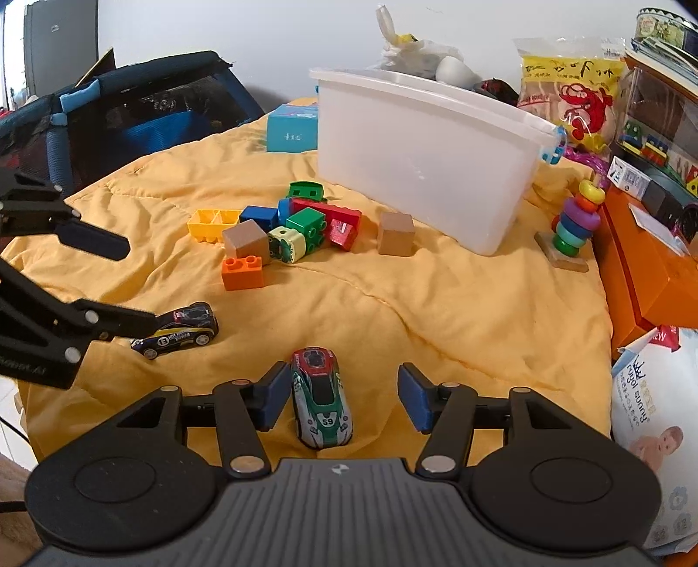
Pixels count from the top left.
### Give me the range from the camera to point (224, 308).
0.230 m.

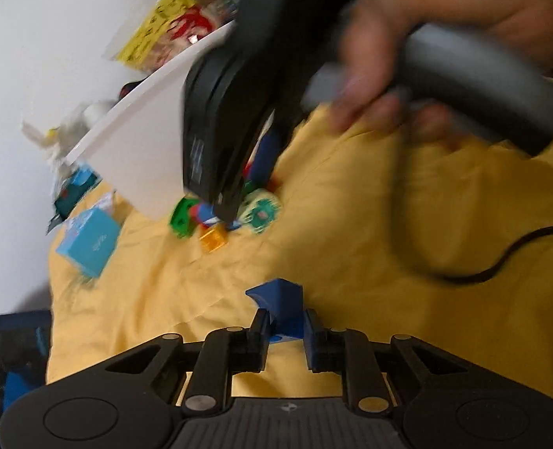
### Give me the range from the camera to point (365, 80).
0.096 m.

